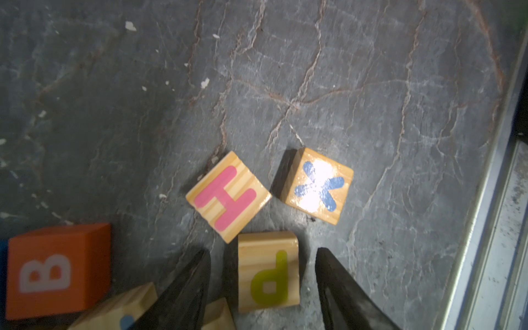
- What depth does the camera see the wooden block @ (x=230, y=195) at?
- 87 millimetres
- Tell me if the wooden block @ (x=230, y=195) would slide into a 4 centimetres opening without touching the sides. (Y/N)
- Y
